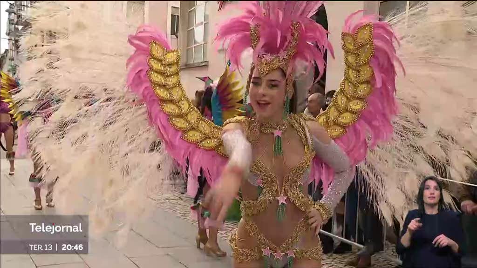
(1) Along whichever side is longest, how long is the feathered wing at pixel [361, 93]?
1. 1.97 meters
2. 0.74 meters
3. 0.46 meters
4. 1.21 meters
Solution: 2. 0.74 meters
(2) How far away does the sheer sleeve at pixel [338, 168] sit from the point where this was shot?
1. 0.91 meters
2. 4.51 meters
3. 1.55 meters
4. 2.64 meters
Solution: 4. 2.64 meters
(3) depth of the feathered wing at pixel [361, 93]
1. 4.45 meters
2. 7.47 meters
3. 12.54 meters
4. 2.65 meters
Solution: 4. 2.65 meters
